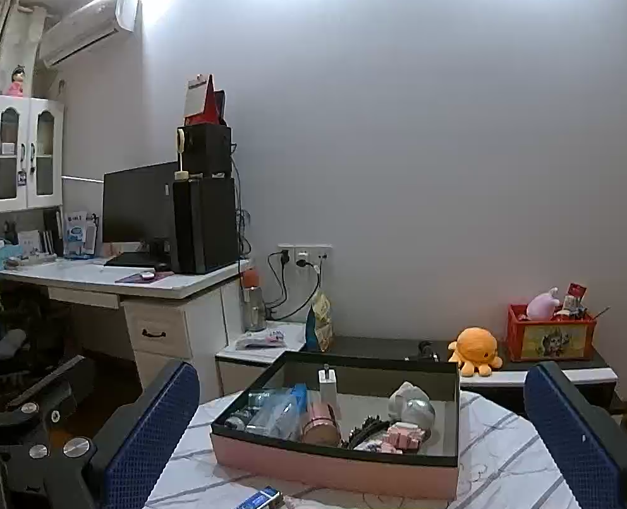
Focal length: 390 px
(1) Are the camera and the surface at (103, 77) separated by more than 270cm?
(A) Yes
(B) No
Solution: (B)
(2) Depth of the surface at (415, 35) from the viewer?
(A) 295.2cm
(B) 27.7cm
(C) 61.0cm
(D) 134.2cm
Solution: (D)
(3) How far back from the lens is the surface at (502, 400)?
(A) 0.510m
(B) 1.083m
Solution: (B)
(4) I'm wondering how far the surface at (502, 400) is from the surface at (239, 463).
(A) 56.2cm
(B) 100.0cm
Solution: (B)
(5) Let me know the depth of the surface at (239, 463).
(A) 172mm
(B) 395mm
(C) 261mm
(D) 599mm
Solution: (B)
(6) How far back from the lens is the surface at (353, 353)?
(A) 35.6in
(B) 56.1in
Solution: (B)
